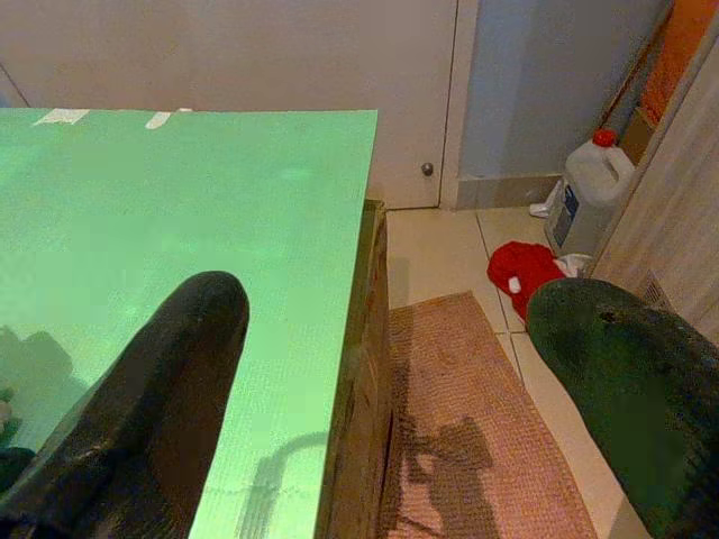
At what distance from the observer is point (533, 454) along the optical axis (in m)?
0.737

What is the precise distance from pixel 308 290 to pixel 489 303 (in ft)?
2.280

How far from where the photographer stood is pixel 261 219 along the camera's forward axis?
0.369m

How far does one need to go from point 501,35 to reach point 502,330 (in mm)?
548

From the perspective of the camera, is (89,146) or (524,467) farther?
(524,467)

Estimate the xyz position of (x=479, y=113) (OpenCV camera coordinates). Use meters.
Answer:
(0.248, -0.306, 0.920)

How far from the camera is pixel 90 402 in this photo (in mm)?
61

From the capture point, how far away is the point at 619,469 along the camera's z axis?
0.078 meters

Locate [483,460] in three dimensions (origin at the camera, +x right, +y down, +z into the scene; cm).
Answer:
(20.6, 31.6, 73.4)

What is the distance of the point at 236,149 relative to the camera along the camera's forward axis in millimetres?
445

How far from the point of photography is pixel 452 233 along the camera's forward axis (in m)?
1.074

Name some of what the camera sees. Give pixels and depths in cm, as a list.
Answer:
- brown rug [472,417]: 78.2 cm

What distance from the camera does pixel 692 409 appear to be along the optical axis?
61mm

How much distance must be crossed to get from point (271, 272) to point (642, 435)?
0.909ft

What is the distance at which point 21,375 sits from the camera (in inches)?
10.83

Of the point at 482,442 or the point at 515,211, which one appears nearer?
the point at 482,442

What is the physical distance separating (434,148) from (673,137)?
1.523 ft

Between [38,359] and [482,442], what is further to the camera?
[482,442]
